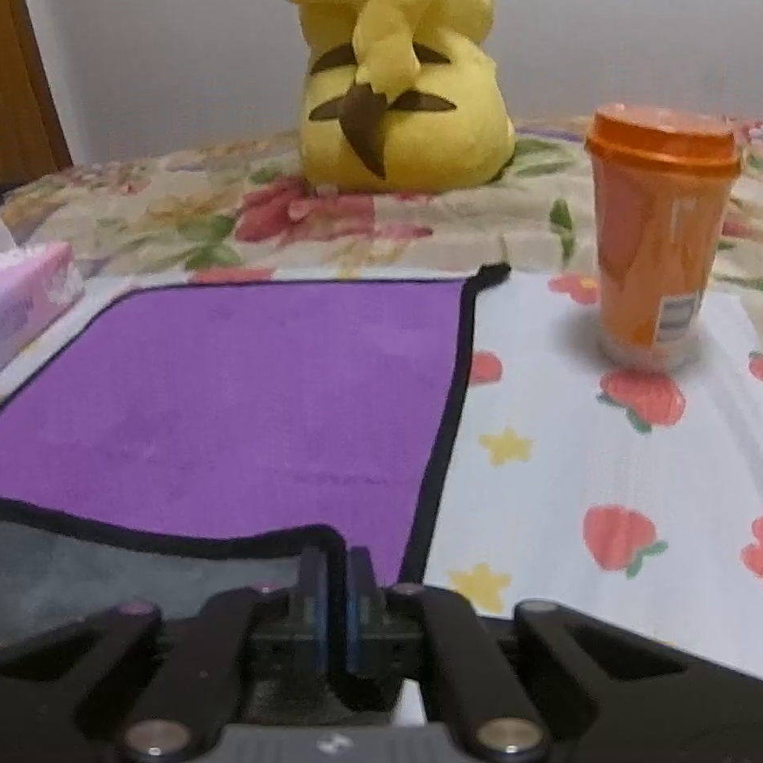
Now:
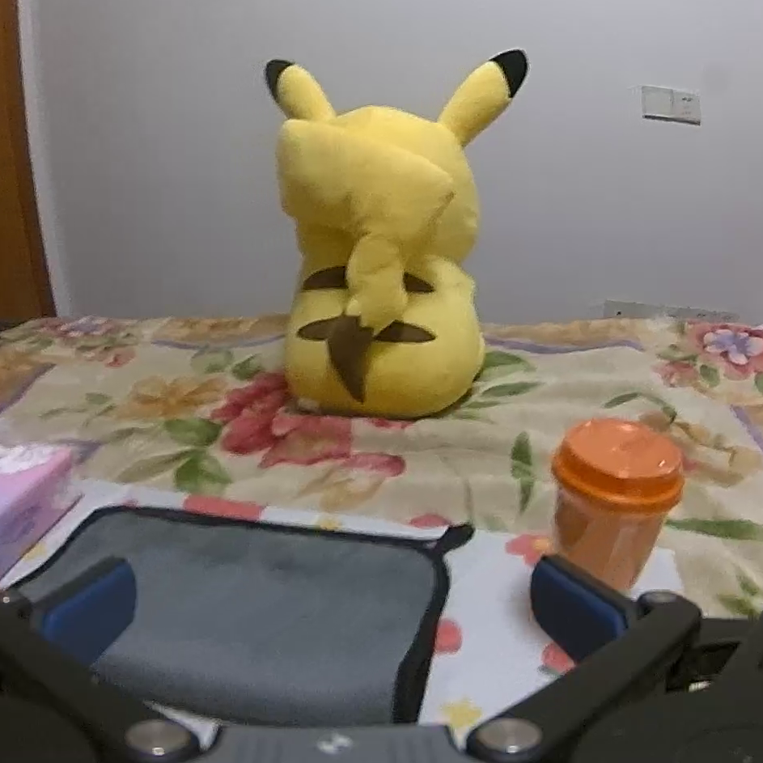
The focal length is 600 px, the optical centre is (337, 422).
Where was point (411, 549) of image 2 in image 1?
[439, 287]
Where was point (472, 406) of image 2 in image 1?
[504, 182]
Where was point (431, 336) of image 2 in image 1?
[452, 105]
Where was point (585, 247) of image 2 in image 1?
[618, 69]
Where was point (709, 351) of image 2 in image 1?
[755, 144]
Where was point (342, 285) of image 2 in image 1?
[350, 59]
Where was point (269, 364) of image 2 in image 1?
[287, 169]
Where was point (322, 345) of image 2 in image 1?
[334, 124]
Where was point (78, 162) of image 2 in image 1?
[84, 35]
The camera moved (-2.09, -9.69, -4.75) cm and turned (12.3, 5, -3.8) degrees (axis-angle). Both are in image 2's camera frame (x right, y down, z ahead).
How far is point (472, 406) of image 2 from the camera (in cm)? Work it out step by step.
Same point in image 1: (504, 182)
Lens distortion: too large to triangulate
Depth ≈ 70.9 cm
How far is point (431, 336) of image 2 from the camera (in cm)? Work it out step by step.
Same point in image 1: (452, 105)
Lens distortion: too large to triangulate
Depth ≈ 65.5 cm
